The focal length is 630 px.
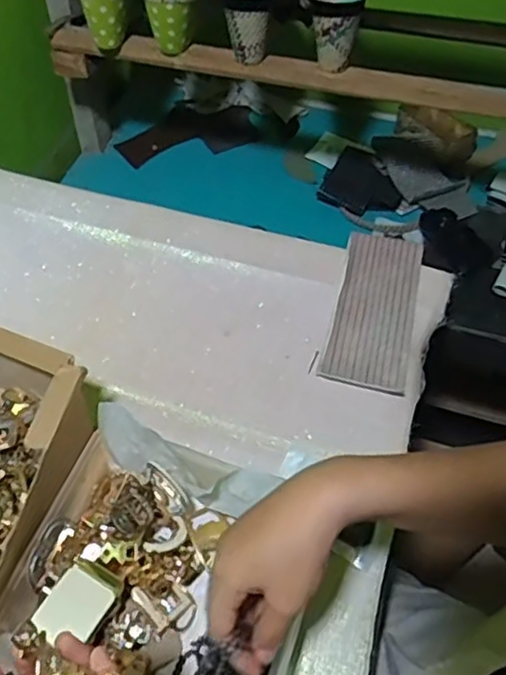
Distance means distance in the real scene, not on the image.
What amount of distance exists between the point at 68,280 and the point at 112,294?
0.183ft

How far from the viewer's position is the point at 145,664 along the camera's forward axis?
0.473 metres

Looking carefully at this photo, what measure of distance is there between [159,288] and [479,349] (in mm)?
411

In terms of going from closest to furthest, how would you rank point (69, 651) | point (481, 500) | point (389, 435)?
1. point (69, 651)
2. point (481, 500)
3. point (389, 435)

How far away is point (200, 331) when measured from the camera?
65.3cm

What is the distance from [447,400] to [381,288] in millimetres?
553

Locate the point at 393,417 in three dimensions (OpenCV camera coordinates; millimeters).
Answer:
(131, 73, 621)

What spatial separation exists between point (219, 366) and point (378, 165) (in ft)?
1.557

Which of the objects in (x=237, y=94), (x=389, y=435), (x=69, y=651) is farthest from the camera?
(x=237, y=94)

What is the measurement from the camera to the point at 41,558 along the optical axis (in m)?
0.478

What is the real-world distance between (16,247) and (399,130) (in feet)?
2.074

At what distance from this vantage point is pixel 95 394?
61.1 centimetres

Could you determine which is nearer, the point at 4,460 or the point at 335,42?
the point at 4,460

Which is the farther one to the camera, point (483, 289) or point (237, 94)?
point (237, 94)

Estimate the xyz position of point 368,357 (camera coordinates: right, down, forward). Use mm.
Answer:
(109, 17, 620)

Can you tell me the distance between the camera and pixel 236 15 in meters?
0.663

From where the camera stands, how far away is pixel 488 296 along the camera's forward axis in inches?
32.21

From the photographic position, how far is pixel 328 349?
0.636 metres

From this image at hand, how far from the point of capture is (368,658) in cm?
50.2

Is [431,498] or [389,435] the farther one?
[389,435]

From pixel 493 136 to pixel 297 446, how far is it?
2.222 feet

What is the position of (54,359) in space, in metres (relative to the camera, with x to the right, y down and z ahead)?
(-0.163, 0.018, 0.511)

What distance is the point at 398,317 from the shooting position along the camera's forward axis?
654 mm
